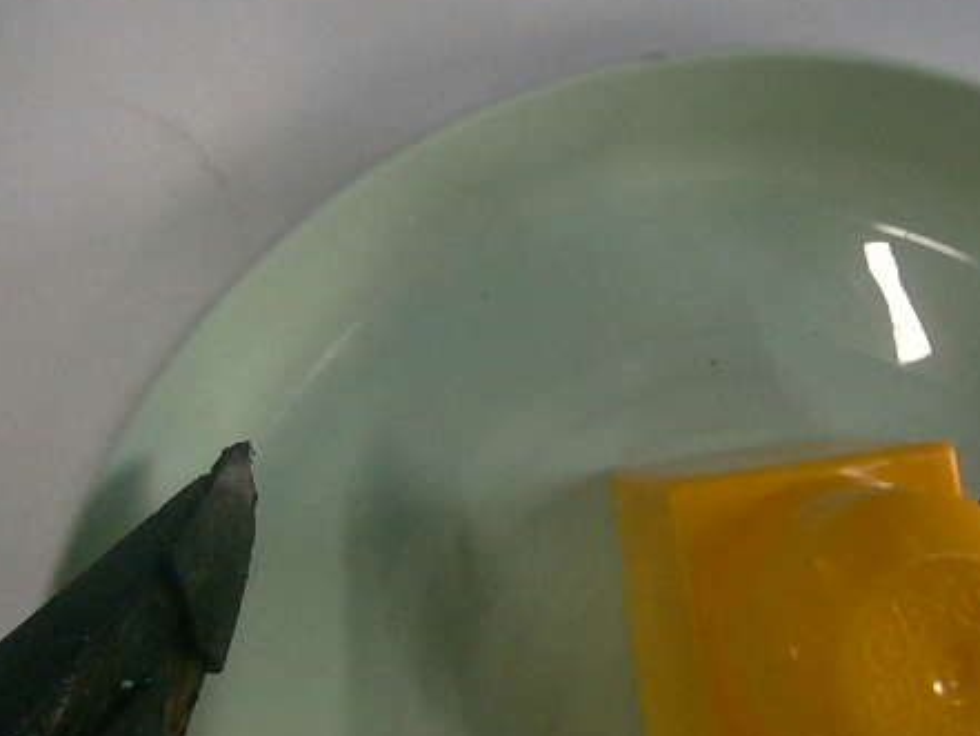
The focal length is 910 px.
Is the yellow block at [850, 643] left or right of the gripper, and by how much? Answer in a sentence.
Taken left-right from the claw, the yellow block at [850, 643] is located 0.5 in right.
